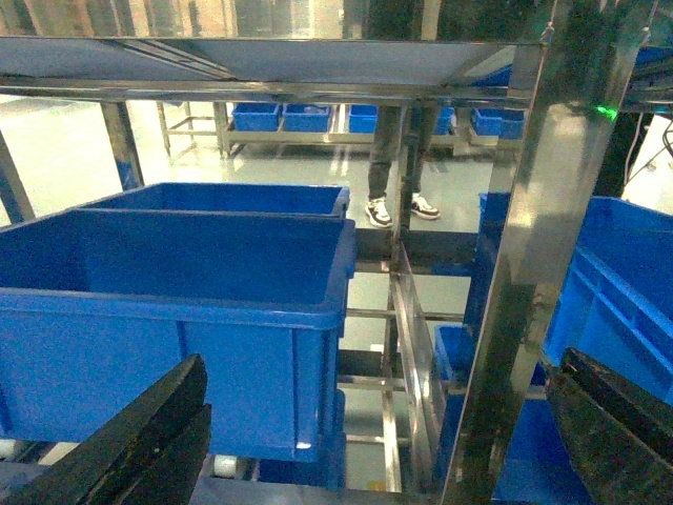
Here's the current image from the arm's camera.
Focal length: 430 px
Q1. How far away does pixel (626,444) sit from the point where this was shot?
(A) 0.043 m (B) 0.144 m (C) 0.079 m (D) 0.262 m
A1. (C) 0.079 m

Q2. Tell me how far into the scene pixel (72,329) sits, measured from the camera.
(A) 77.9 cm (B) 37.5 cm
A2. (B) 37.5 cm

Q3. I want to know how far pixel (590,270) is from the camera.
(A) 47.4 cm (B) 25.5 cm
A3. (A) 47.4 cm

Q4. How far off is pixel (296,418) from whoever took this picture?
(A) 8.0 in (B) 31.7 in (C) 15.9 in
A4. (C) 15.9 in

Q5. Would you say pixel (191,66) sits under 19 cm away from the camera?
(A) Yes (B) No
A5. (B) No

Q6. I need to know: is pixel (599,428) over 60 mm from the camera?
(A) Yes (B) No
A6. (A) Yes

